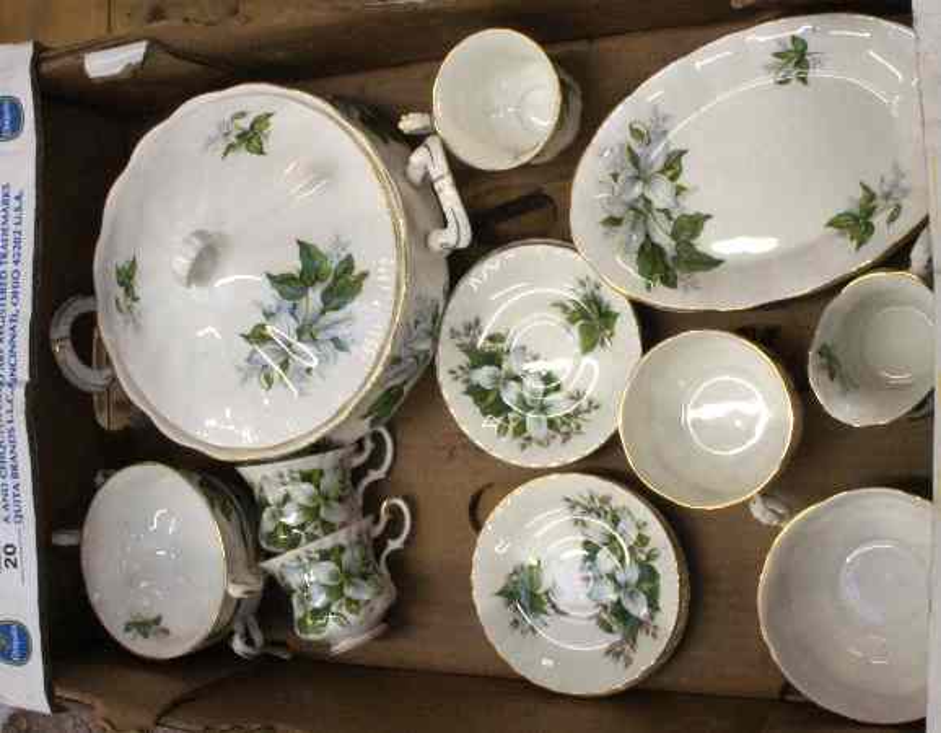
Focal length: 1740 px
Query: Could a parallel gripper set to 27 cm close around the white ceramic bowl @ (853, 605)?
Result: yes
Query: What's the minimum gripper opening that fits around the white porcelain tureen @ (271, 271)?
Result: 25.2 cm
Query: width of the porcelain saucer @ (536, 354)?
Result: 13.9 cm
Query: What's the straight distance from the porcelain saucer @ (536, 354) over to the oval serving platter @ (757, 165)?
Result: 18.4 cm
